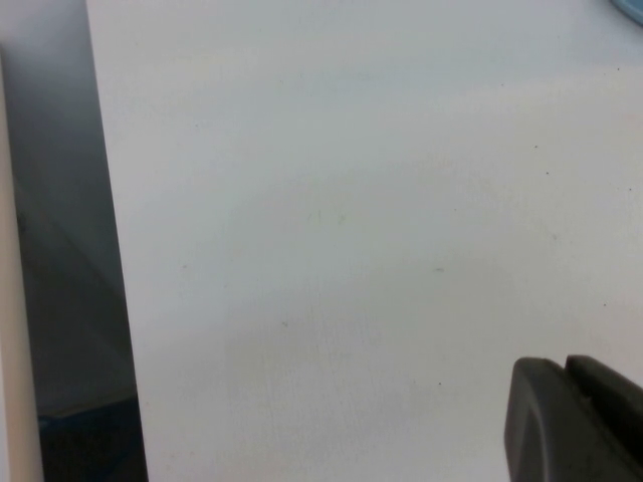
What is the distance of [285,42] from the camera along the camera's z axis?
0.42m

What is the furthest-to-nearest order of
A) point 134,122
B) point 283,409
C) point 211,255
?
point 134,122 > point 211,255 > point 283,409

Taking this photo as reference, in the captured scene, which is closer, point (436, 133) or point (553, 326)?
point (553, 326)

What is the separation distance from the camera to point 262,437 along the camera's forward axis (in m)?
0.27

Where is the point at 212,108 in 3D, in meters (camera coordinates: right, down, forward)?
(-0.068, -0.090, 0.391)

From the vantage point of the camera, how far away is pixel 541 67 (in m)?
0.38

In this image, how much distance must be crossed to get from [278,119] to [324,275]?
11.9 centimetres

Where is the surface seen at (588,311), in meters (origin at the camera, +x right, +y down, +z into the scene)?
(0.125, 0.029, 0.283)

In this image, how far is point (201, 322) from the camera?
11.96 inches

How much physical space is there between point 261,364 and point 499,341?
0.11 meters

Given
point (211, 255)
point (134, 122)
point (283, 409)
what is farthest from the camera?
point (134, 122)

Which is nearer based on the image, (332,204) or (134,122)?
(332,204)

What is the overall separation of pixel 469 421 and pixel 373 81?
0.729ft

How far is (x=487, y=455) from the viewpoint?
253 millimetres

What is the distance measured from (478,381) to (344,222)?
0.11 metres

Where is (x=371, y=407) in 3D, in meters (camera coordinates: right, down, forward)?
(0.024, 0.070, 0.270)

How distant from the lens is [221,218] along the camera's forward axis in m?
0.34

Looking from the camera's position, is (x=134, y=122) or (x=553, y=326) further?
(x=134, y=122)

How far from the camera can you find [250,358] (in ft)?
0.95

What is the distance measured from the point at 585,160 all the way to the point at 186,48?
272mm

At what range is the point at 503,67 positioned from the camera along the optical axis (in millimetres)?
380

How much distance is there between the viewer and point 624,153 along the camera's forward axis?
33.2 centimetres

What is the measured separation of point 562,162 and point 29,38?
44.3cm
